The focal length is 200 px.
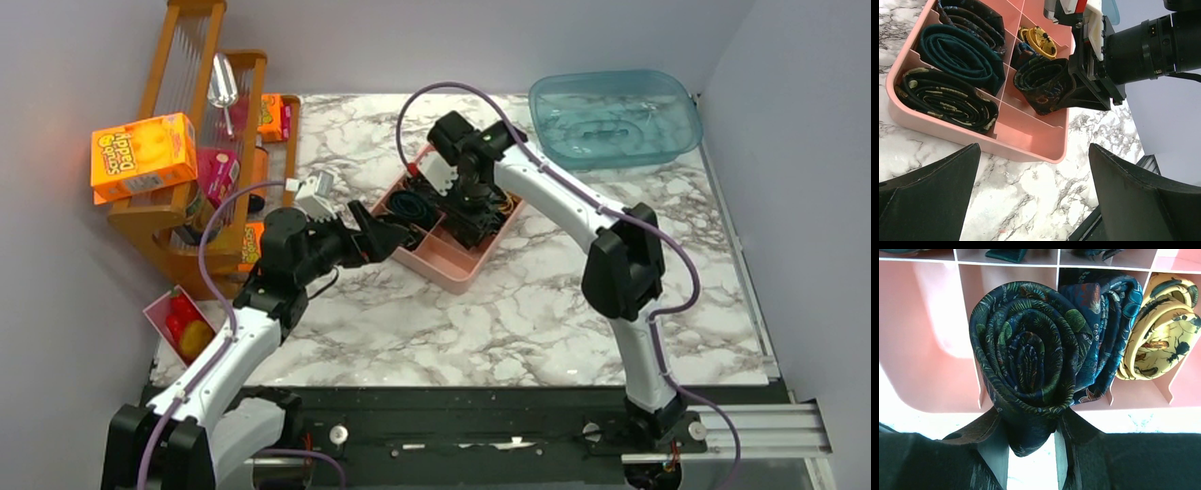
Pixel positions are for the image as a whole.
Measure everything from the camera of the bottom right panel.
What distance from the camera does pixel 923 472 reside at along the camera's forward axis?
0.096 feet

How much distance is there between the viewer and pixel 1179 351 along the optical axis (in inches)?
6.12

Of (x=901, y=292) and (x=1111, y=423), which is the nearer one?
(x=901, y=292)

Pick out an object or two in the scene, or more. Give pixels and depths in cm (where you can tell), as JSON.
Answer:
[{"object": "blue patterned roll", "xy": [1107, 314], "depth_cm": 14.1}, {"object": "yellow roll", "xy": [1160, 324], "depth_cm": 14.0}, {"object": "rolled dark green-patterned tie", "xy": [1030, 354]}]

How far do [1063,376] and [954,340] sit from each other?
16.7cm

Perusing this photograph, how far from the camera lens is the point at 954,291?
0.186 meters

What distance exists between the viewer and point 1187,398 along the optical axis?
20.2 centimetres

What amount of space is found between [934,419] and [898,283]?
196mm

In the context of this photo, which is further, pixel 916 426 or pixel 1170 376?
pixel 916 426

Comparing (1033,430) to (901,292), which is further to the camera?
(901,292)

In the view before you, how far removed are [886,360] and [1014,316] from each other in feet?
0.404

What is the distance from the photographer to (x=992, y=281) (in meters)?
0.179

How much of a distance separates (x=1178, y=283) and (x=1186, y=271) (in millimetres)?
11

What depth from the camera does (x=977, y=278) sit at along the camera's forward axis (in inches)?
6.48

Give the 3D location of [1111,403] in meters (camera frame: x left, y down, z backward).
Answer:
(-0.067, 0.032, -0.189)

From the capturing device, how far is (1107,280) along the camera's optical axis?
12.2cm

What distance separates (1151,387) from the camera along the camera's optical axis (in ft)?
0.682

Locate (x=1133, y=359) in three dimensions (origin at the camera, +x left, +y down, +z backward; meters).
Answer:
(-0.076, -0.009, -0.163)
